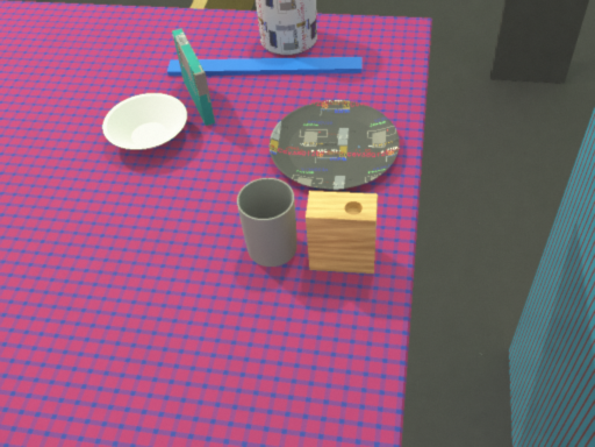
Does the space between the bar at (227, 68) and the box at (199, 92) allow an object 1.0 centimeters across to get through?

no

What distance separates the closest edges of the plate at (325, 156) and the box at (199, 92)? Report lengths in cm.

7.4 centimeters

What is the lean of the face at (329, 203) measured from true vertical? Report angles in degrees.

90 deg

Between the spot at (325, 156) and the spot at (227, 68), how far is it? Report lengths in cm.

19.9 centimeters

